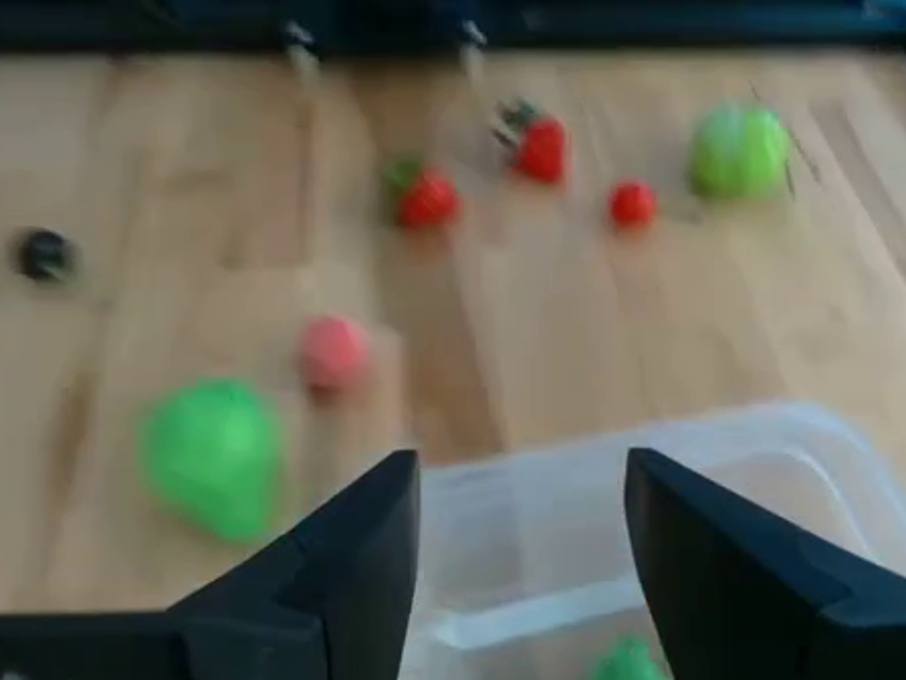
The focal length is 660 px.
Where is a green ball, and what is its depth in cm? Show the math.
Pixel: (210, 455)
Opposite edges: (211, 380), (211, 533)
Size in pixels = 533 − 380 = 153 px
True size ≈ 5.7 cm
Distance from the camera = focal length × true size / size in pixels = 660 × 5.7 / 153 = 24.6 cm
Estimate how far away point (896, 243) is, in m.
0.355
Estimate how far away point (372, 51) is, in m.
0.410
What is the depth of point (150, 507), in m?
0.256
